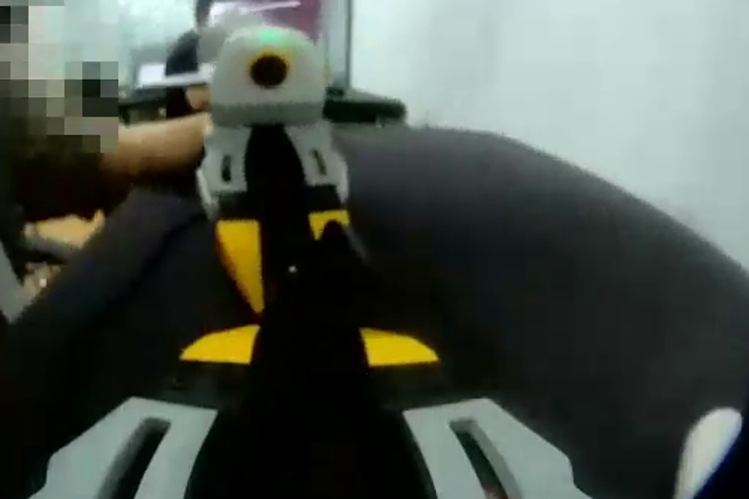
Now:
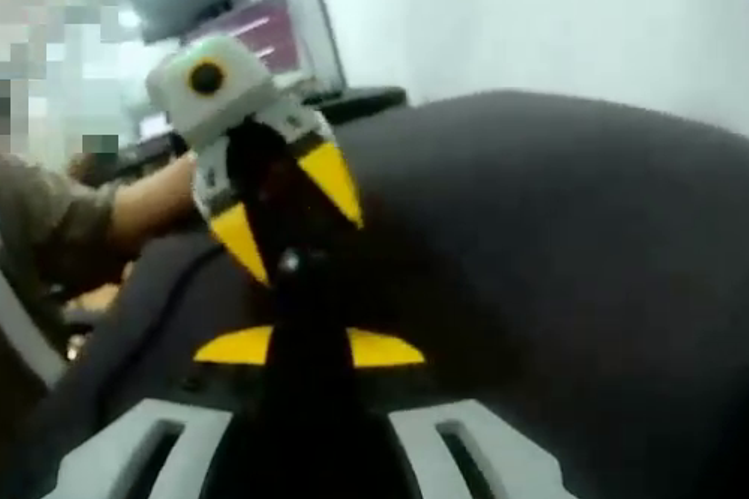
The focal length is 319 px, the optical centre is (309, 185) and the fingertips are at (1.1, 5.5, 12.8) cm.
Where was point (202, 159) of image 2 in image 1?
[219, 139]
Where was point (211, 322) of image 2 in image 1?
[185, 302]
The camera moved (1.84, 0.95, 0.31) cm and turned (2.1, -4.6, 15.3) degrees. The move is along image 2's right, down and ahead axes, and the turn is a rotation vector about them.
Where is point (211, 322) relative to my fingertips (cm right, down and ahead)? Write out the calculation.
In image 1: (185, 302)
Lens distortion: significant, but it mostly cancels in the depth
Corrected for the turn = (185, 302) rotated by (-2.1, 4.6, -15.3) degrees = (248, 338)
Parallax in x = 248 - 211 = 37 px
Pixels from centre = 248 - 309 = -61 px
Depth = (focal length * move right - pixels from centre * move ahead) / parallax = (319 * 1.84 - (-61) * 0.31) / 37 = (586.96 - (-18.91)) / 37 = 605.87 / 37 = 16.4 cm
Right of the camera: about -5.6 cm
Down from the camera: about 7.9 cm
Offset = (right, down, depth) - fingertips = (-5.6, 7.9, 16.4) - (1.1, 5.5, 12.8) = (-6.7, 2.4, 3.6) cm
Between the fingers? no
